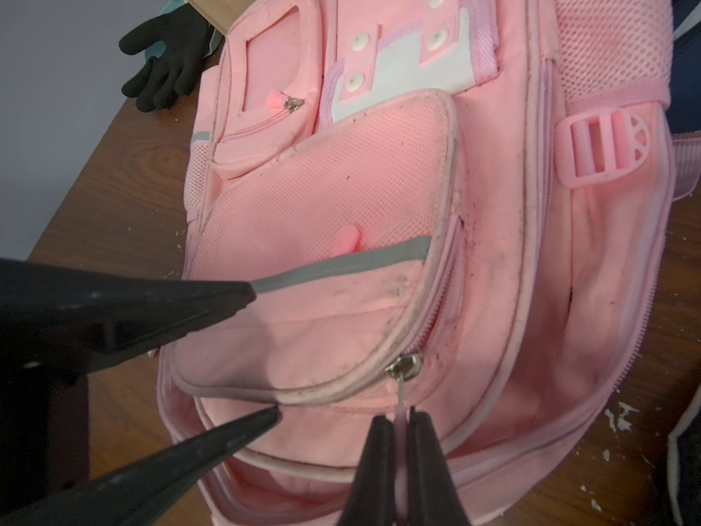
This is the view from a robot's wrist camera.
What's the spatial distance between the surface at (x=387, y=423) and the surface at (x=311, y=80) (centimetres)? 20.5
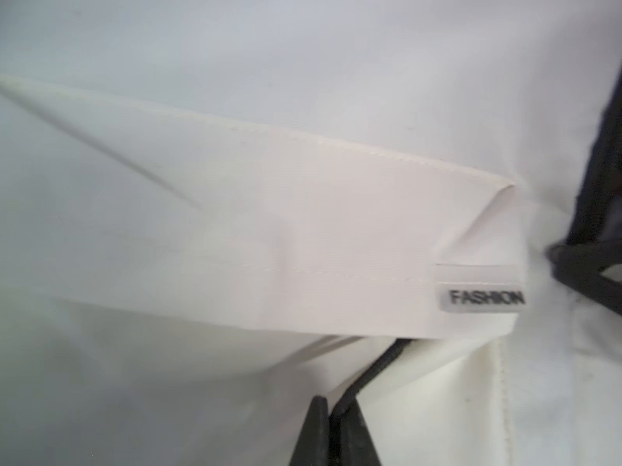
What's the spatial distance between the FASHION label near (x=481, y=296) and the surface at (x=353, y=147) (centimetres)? 7.3
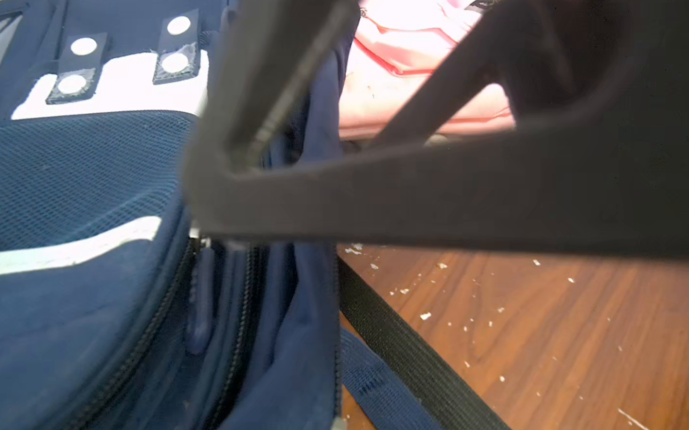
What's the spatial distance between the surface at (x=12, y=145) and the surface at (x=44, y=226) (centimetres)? 6.5
